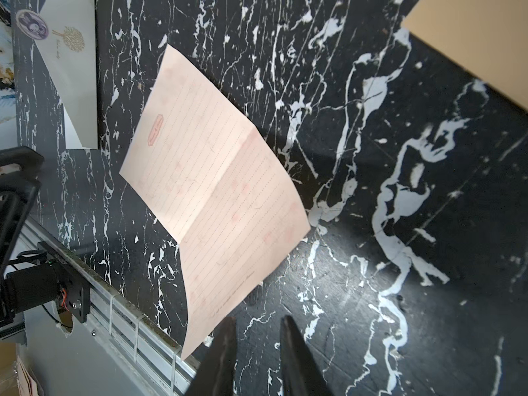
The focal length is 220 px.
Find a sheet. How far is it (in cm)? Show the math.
Position in the image: (203, 169)
Edges: (165, 52), (246, 295)
Apparent size = √((246 - 165)² + (295 - 52)²) = 256 px
Real size ≈ 22.9 cm
Depth = focal length · real size / apparent size = 220 · 22.9 / 256 = 19.7 cm
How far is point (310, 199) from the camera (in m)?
0.16
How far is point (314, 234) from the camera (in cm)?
15.7
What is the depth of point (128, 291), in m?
0.30
